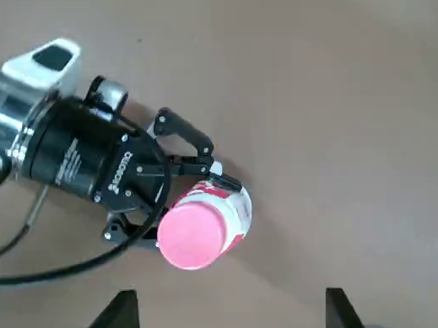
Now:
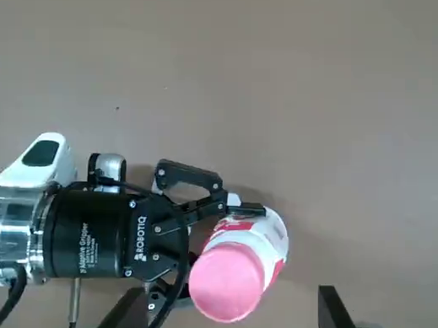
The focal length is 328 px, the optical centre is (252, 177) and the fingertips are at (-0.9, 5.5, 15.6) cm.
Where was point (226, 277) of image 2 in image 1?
[193, 231]
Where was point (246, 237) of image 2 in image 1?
[220, 203]
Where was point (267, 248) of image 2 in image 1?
[234, 219]
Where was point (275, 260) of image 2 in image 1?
[237, 232]
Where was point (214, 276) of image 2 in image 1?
[183, 227]
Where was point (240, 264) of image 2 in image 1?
[209, 224]
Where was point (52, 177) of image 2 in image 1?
[56, 84]
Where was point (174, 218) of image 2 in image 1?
[160, 165]
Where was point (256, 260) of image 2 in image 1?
[223, 225]
